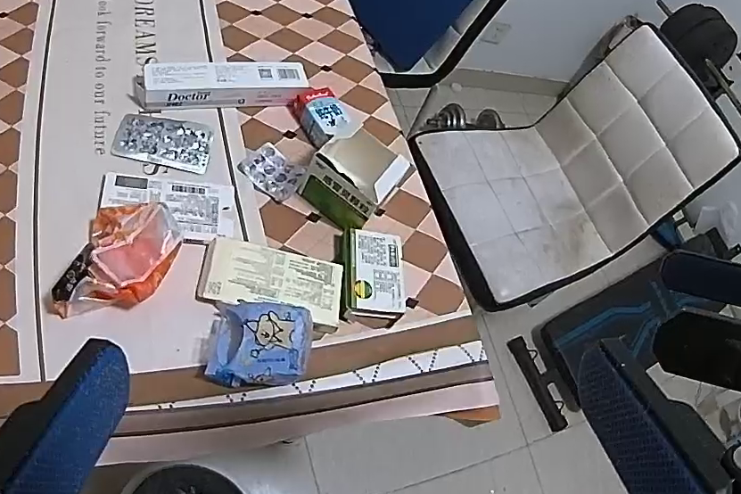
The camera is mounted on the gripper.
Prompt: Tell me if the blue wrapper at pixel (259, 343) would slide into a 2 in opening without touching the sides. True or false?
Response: False.

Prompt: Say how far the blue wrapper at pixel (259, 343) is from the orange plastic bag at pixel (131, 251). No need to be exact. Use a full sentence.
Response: The orange plastic bag at pixel (131, 251) lies at a distance from the blue wrapper at pixel (259, 343) of about 6 in.

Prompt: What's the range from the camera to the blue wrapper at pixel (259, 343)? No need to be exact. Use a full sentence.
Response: The blue wrapper at pixel (259, 343) is at a depth of 19 in.

